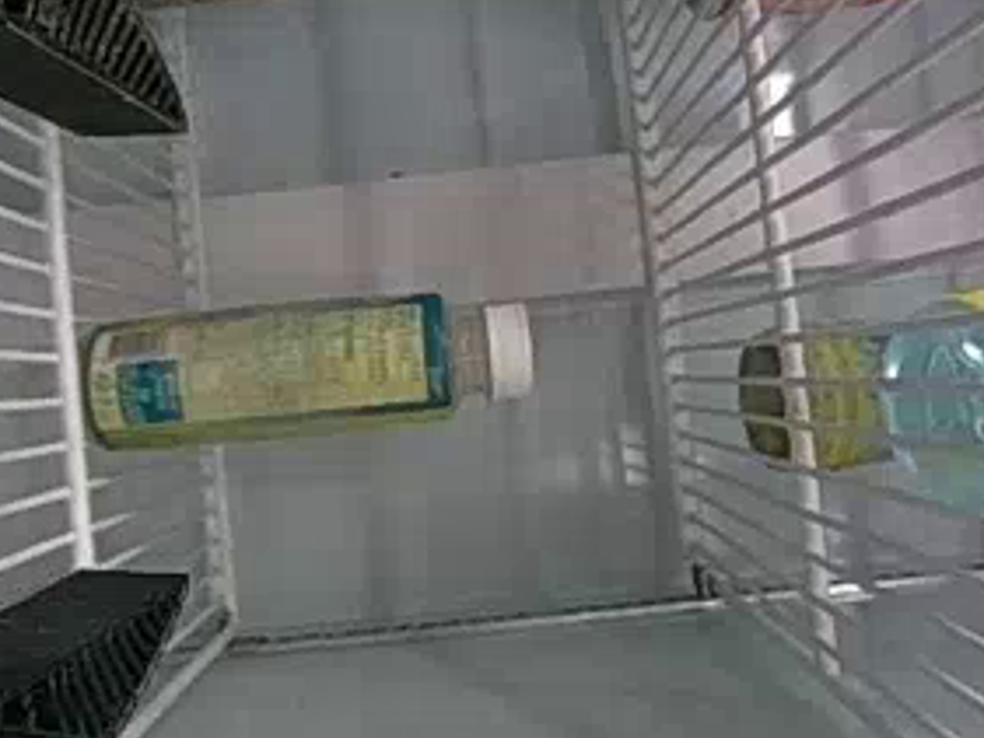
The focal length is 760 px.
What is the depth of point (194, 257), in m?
0.462
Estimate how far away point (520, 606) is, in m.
0.466
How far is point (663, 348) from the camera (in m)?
0.461
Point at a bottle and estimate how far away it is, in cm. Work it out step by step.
Pixel: (330, 365)
Edges: (86, 389), (529, 348)
Span in the image = √((529 − 86)² + (389 − 348)²) = 445 px
Actual span ≈ 17.6 cm
Depth = focal length × actual span / span in the image = 760 × 17.6 / 445 = 30.1 cm
